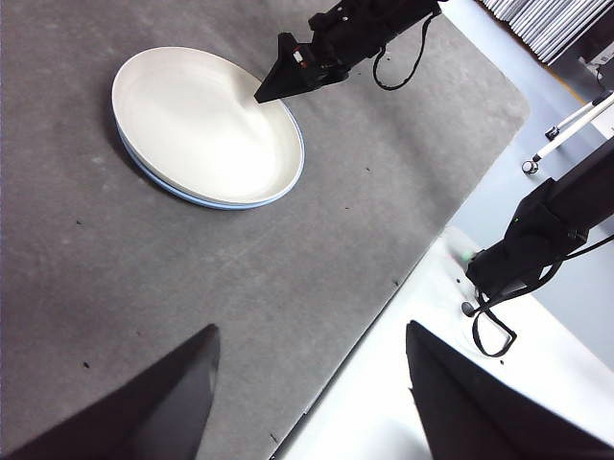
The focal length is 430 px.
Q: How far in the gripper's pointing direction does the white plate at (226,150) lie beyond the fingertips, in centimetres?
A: 38.0
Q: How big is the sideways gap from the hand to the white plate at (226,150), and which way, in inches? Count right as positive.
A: -3.9
